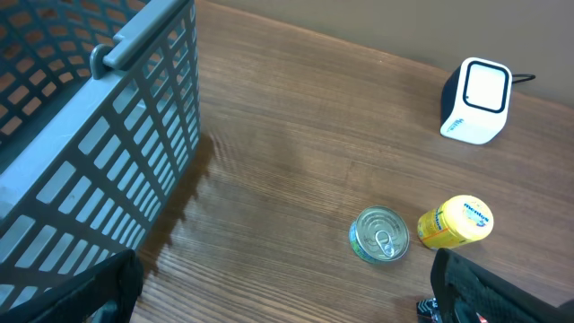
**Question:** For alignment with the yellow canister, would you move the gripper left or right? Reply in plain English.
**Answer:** Compared with the jaws, the yellow canister is off to the right.

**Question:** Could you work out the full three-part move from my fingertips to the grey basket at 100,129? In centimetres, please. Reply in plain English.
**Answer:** The displacement from the fingertips to the grey basket in the end-effector frame is 12.4 cm left, 0.7 cm up and 11.1 cm forward.

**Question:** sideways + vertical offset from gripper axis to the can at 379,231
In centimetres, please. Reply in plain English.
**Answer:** The in-plane displacement from the gripper axis to the can at 379,231 amounts to 12.6 cm right and 18.6 cm down.

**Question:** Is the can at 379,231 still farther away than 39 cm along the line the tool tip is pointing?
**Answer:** No.

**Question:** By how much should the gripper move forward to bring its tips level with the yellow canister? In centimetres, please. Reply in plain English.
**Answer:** The approach depth from the fingertips to the yellow canister is about 21.3 cm.

